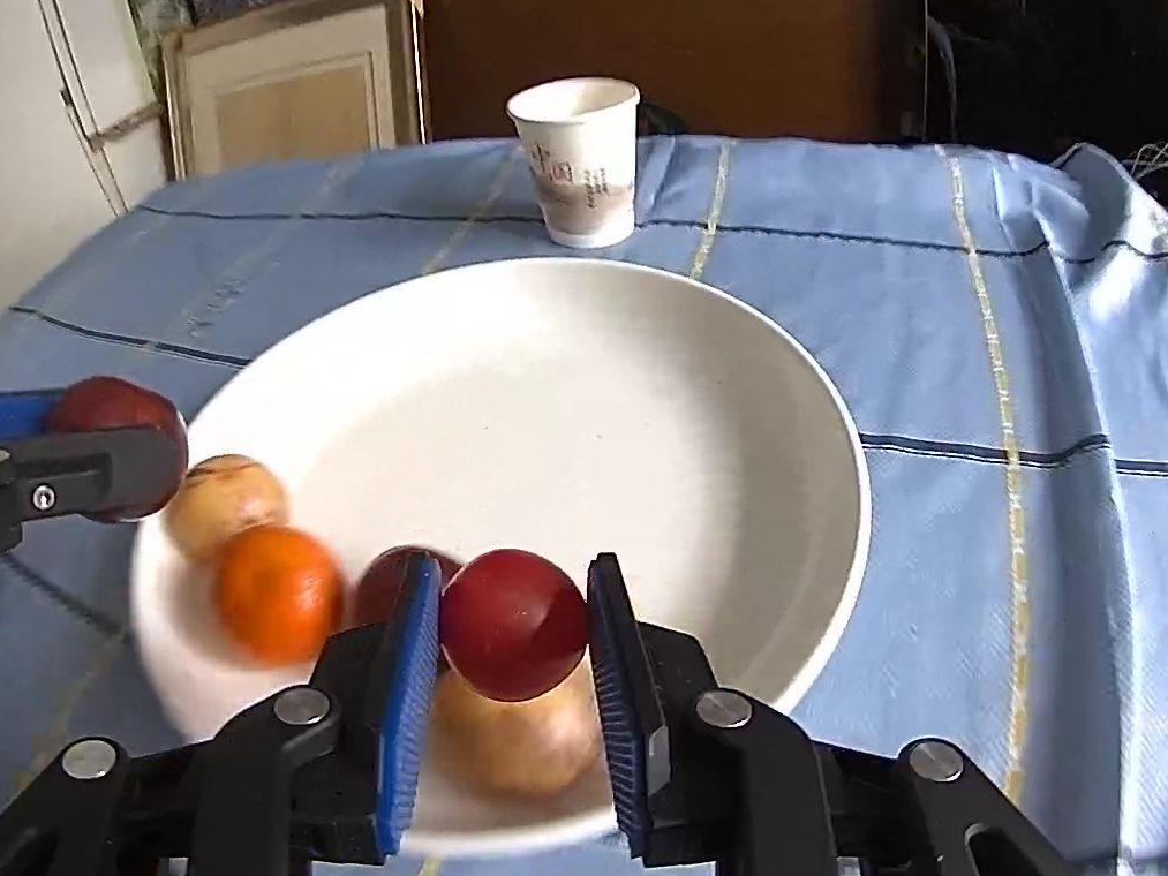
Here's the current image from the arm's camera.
- If a robot correctly reported which side of the orange fruit seen at (277, 579) the small red tomato seen at (513, 616) is on, what did it report, right or left? Return JSON.
- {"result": "right"}
- Suppose a straight sweep across the picture passes the small red tomato seen at (513, 616) and then the orange fruit seen at (277, 579). Does it end on the left or right side? Return JSON.
- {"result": "left"}
- Suppose both were swapped for identical balls at the same spots. Which ball would appear tinier, the small red tomato seen at (513, 616) or the orange fruit seen at (277, 579)? Return JSON.
- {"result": "the orange fruit"}
